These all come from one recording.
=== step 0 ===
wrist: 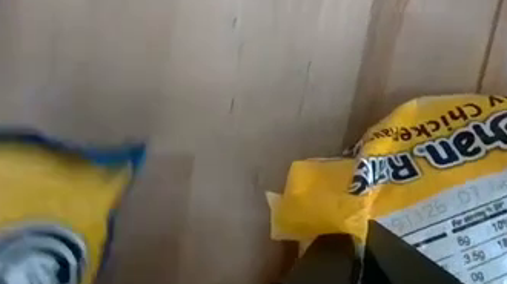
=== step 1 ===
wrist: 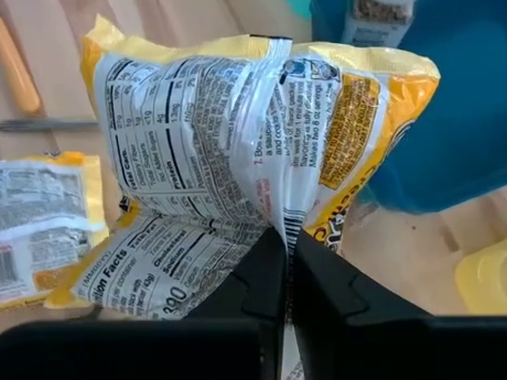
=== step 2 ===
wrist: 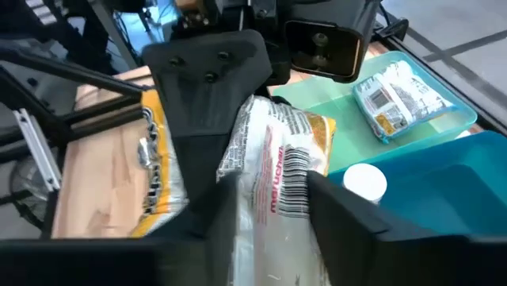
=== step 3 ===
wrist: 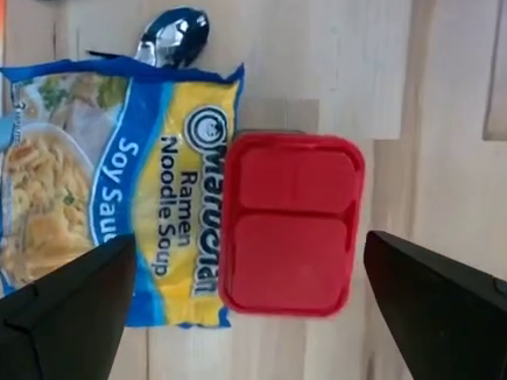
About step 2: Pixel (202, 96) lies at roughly 4.9 inches from the camera.
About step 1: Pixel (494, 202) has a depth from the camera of 11.2 inches.
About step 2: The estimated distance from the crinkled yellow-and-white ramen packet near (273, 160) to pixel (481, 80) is 81.9 inches.
